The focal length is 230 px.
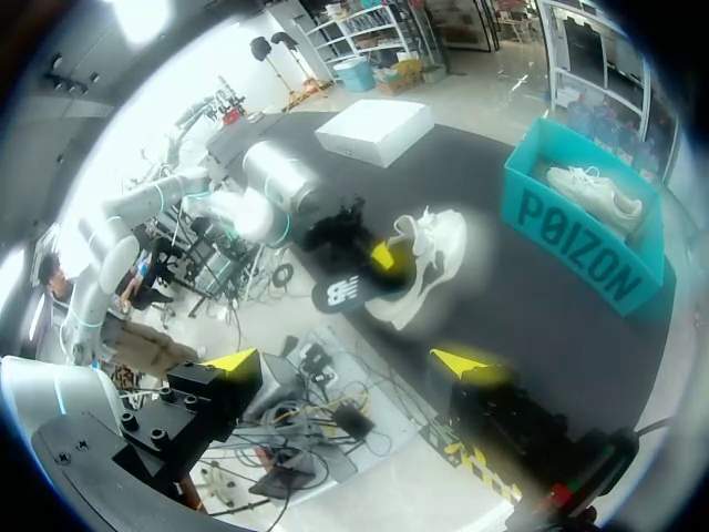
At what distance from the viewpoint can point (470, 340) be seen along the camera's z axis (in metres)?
0.377

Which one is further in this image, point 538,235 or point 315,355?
point 315,355

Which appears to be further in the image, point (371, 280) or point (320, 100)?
point (320, 100)

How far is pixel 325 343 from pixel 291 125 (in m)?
1.370

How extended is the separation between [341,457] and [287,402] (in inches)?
15.84

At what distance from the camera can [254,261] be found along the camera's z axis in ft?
6.552

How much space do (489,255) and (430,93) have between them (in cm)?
300.6

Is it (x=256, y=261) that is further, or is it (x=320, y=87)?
(x=320, y=87)

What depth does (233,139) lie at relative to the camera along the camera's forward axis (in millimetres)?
2044

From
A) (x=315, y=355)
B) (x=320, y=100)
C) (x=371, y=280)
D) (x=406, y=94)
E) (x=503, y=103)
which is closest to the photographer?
(x=371, y=280)

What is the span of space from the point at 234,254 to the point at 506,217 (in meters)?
2.138

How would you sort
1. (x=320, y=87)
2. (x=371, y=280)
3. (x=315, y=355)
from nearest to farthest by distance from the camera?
(x=371, y=280), (x=315, y=355), (x=320, y=87)

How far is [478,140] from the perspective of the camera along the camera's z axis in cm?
58.9

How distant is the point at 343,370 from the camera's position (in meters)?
1.102

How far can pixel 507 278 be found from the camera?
1.285 feet

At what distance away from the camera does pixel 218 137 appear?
8.870 ft

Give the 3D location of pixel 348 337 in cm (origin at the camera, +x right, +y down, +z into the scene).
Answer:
(1.0, 38.2, 126.8)

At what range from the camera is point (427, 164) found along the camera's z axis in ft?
2.054

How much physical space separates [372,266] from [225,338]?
1857 mm

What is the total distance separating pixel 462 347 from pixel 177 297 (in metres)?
3.249

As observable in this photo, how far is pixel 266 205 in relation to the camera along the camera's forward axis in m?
0.424

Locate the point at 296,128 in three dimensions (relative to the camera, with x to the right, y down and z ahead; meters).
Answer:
(-0.312, -0.875, 1.242)

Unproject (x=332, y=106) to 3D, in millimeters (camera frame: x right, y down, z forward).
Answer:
(-222, -2637, 3149)
